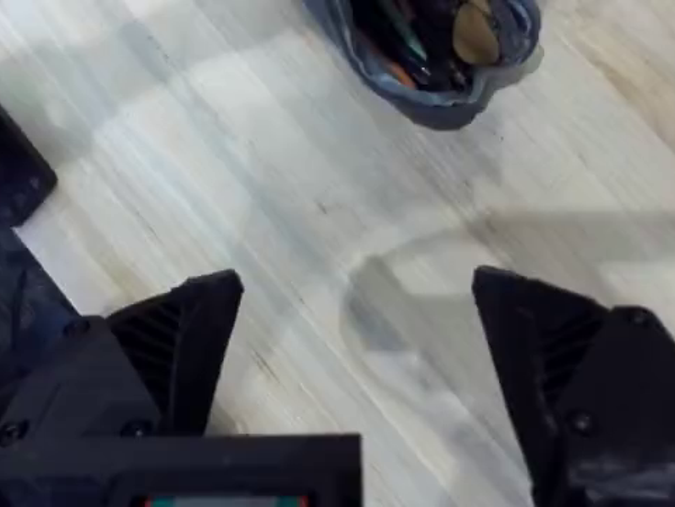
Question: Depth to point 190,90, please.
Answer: 16.6 in.

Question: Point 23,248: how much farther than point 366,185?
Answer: 45.6 in.

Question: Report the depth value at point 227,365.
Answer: 17.4 in.

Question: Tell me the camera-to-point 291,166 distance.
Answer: 16.0 in.

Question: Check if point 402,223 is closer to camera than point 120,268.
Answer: Yes.

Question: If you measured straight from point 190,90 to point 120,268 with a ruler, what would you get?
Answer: 6.5 in.

